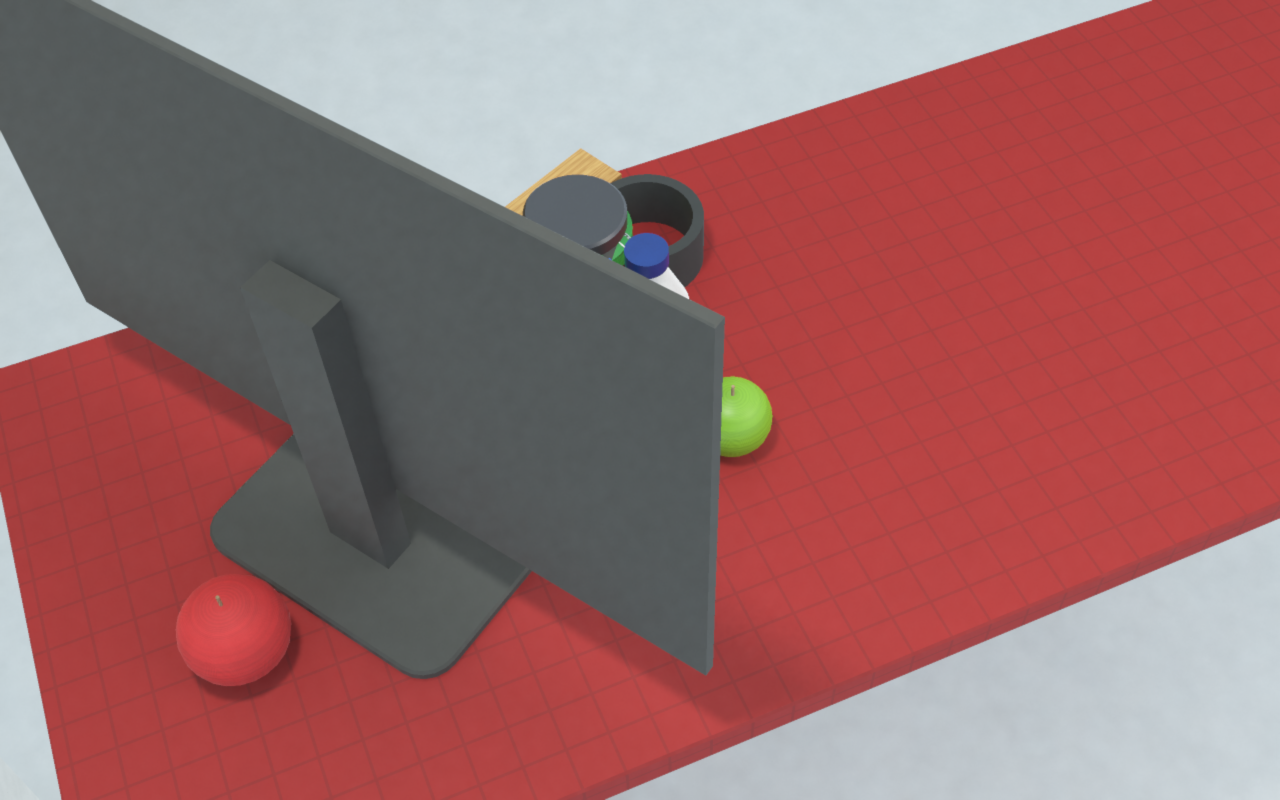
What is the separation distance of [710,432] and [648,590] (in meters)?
0.199

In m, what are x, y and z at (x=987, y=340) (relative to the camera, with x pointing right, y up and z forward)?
(0.274, 0.047, 1.175)

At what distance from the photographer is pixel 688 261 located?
3.915 ft

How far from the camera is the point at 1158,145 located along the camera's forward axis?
4.260 feet

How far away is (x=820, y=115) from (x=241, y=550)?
634mm

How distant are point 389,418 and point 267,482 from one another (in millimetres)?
211

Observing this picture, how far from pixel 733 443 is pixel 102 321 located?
1.392 m

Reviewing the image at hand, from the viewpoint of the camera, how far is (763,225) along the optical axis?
49.35 inches

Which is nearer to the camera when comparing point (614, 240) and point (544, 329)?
point (544, 329)

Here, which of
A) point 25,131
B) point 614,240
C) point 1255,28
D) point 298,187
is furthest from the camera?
point 1255,28

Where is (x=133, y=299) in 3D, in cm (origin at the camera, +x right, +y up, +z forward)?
(-35.8, 7.1, 105.3)

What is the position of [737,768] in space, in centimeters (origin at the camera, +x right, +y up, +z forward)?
(11.4, -43.1, 174.2)

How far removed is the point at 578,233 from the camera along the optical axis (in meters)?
1.067

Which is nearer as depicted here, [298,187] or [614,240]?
[298,187]

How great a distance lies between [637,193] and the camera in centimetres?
123.0

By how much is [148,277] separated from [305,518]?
205mm

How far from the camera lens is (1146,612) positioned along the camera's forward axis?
185.0 cm

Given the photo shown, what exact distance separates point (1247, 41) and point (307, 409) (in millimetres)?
952

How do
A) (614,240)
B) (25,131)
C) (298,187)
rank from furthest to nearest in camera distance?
(614,240) → (25,131) → (298,187)

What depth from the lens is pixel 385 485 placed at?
99.3cm

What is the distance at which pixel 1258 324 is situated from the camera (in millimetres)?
1178

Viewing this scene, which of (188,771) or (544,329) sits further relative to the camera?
(188,771)

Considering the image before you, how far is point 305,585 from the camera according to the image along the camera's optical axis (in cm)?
104.7
